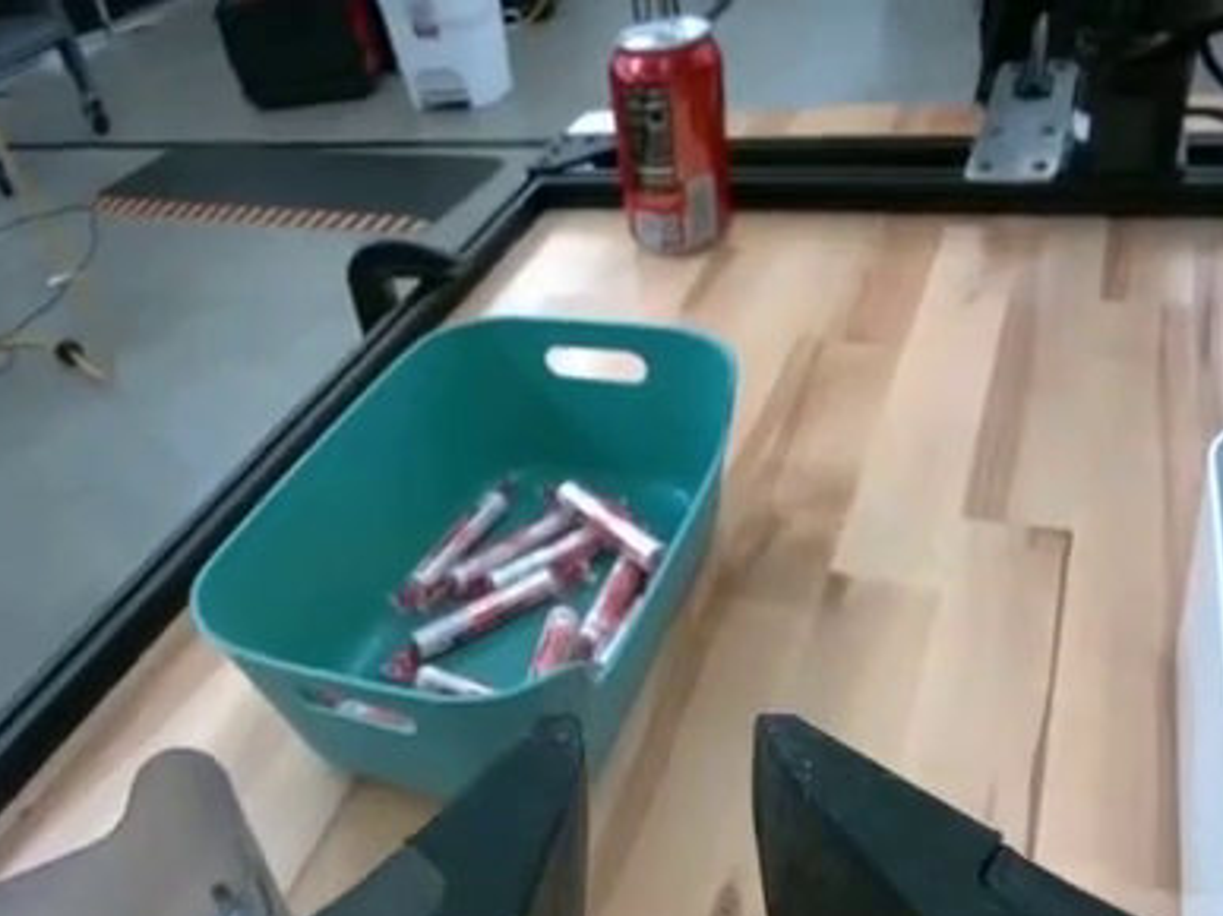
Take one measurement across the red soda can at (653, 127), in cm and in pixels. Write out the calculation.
Physical span ≈ 6.4 cm
Edges: (615, 131), (725, 122)
Span in the image = √((725 - 615)² + (131 - 122)²) = 110 px
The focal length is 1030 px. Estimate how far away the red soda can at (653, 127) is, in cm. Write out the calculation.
Distance from the camera = focal length × physical span / span in the image = 1030 × 6.4 / 110 = 59.9 cm
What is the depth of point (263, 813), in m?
0.369
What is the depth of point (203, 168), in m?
3.626
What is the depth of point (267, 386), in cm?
242.9
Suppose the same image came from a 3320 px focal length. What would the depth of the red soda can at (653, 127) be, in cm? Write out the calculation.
Distance from the camera = focal length × physical span / span in the image = 3320 × 6.4 / 110 = 193.2 cm
